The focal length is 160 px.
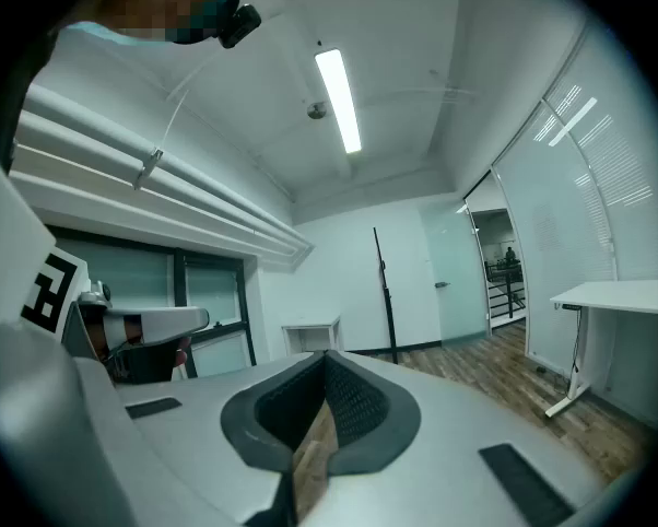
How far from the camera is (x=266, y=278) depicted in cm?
233.0

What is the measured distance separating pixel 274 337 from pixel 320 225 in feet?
6.94

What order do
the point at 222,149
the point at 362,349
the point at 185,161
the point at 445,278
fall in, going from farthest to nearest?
1. the point at 362,349
2. the point at 445,278
3. the point at 222,149
4. the point at 185,161

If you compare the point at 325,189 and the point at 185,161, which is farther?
the point at 325,189

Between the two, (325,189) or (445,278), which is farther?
(325,189)

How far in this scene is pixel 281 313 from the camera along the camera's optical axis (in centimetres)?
255.3

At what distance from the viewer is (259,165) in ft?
7.77

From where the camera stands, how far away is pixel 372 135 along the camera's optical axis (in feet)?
7.70

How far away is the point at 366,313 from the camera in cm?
269.9

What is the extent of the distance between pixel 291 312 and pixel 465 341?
3.06 metres

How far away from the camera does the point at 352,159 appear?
9.380 ft

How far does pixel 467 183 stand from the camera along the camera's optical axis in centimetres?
216.3

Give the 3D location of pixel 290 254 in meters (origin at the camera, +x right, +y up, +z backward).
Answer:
(-0.755, 0.183, -3.155)

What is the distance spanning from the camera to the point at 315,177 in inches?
123.73

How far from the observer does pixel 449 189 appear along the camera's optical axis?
8.384ft

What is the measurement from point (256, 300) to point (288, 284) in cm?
85.3

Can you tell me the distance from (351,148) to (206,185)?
1725 millimetres

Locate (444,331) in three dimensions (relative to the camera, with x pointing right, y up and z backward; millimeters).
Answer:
(1892, -1101, -2268)

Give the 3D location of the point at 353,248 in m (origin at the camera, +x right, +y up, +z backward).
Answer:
(0.434, 0.260, -2.883)

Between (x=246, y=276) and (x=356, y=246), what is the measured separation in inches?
73.22

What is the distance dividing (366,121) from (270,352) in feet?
12.07

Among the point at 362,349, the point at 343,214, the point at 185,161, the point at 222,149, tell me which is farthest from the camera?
the point at 343,214

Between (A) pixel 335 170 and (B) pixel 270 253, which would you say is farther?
(A) pixel 335 170
